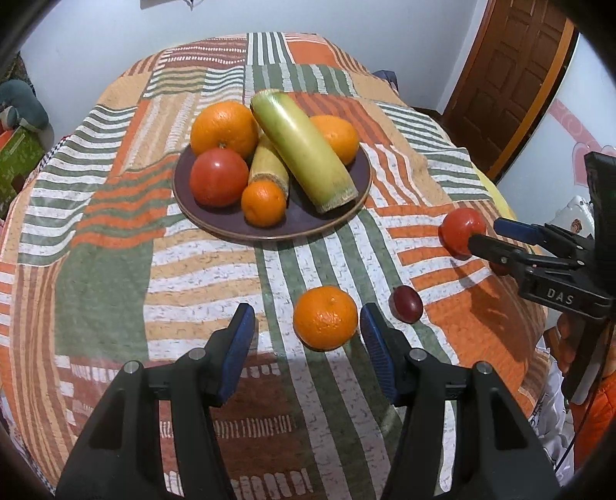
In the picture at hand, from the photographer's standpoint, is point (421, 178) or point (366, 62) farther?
point (366, 62)

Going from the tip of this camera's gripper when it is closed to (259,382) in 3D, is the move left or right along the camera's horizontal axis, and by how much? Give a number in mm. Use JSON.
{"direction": "left", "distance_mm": 28}

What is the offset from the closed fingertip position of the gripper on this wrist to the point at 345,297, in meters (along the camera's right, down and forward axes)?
(0.021, -0.006, 0.002)

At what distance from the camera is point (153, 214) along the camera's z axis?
18.2 cm

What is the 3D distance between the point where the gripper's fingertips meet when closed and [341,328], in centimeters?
2.1

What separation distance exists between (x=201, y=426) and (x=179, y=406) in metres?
0.010

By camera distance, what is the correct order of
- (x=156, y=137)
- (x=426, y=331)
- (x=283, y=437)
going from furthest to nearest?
(x=156, y=137) → (x=426, y=331) → (x=283, y=437)

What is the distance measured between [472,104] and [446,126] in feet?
1.266

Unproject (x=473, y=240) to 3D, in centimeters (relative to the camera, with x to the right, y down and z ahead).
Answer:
(13.4, -0.6, 15.8)

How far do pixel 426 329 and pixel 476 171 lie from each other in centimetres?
35.1

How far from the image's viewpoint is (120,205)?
18.5 cm

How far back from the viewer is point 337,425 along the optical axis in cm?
9.9

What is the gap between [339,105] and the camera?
1.048ft

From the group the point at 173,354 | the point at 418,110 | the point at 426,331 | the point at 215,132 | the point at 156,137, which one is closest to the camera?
the point at 173,354

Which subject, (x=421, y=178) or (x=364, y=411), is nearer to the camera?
(x=364, y=411)

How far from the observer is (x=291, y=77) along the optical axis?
1.205 feet

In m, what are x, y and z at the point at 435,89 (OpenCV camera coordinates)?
(1.126, -1.416, 1.532)

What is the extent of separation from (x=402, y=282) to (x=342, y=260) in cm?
5.0

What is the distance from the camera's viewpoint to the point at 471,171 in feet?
0.991

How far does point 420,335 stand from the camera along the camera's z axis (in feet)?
0.453

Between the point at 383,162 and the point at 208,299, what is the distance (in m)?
0.230

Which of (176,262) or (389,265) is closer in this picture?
(176,262)

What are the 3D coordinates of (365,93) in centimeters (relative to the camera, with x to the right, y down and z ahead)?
(11.8, -32.1, 40.6)

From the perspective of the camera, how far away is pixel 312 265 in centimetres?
17.4

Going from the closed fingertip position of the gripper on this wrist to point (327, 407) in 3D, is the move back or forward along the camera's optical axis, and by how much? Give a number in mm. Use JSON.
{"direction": "back", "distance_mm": 22}

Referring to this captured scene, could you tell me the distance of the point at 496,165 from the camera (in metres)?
0.918

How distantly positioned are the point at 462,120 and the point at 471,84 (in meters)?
0.365
